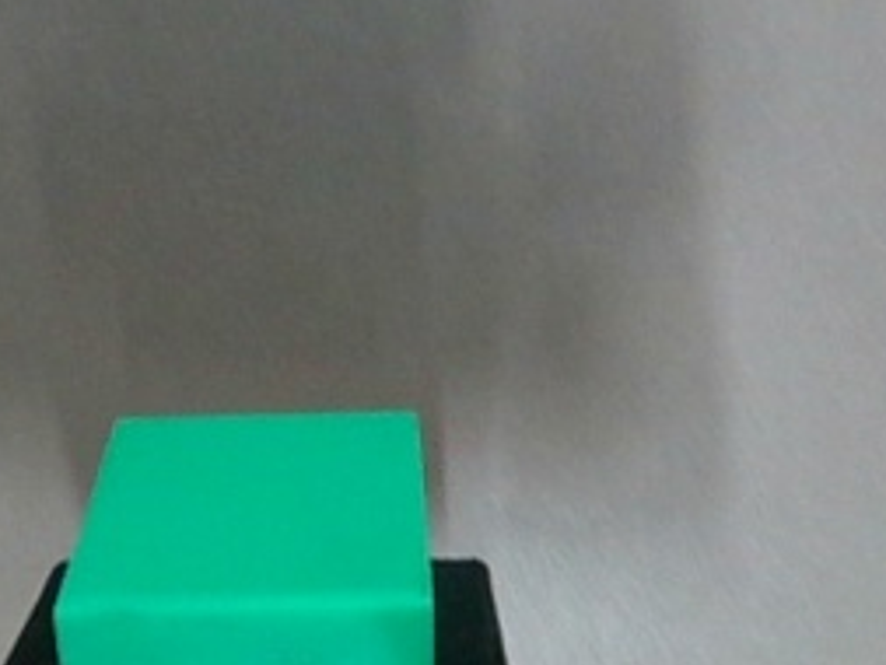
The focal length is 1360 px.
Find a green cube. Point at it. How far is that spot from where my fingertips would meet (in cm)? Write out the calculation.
Where the fingertips would meet: at (269, 631), depth ~ 16.4 cm
Green cube: at (246, 614), depth ~ 12.5 cm
Forward = object depth - fingertip depth = 12.5 - 16.4 = -3.9 cm
Right of the fingertips ~ 0.0 cm
Down from the fingertips ~ -1.6 cm
Distance = sqrt(forward**2 + right**2 + down**2) = sqrt((-3.9)**2 + 0.0**2 + (-1.6)**2) = 4.2 cm
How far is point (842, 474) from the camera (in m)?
0.18
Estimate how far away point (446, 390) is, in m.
0.18
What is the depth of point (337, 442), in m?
0.16
